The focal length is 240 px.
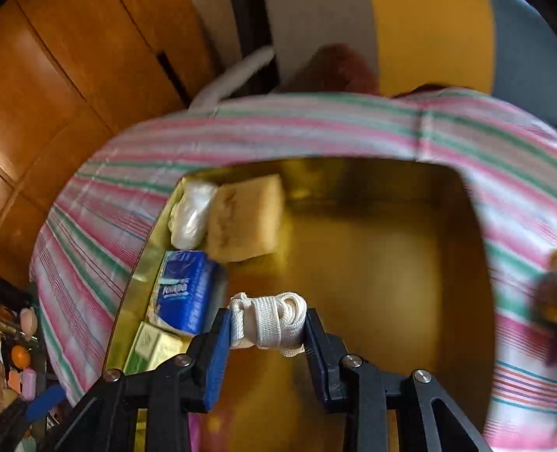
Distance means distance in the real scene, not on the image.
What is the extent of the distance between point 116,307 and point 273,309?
234 mm

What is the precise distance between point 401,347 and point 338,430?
7.7cm

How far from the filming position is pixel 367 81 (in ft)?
1.89

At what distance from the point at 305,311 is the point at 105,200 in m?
0.46

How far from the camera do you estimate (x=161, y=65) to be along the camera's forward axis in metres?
0.81

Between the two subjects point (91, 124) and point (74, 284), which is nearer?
point (74, 284)

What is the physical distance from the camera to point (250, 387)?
0.15 metres

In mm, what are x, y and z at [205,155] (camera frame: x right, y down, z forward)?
(-109, -109, 342)

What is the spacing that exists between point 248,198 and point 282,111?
22.4 cm

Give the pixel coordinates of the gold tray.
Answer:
(473, 228)

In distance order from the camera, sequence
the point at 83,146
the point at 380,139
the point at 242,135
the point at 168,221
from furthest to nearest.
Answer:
the point at 83,146 → the point at 242,135 → the point at 380,139 → the point at 168,221

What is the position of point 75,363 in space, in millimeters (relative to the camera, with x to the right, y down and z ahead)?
(-277, 179, 195)

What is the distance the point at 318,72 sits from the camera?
0.68m

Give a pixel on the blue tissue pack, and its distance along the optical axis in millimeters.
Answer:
[186, 287], 183 millimeters

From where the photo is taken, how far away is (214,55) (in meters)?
1.04

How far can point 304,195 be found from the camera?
0.773 feet

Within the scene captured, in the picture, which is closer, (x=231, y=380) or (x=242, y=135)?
(x=231, y=380)

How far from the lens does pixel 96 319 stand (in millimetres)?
229

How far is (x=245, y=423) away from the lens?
137 millimetres
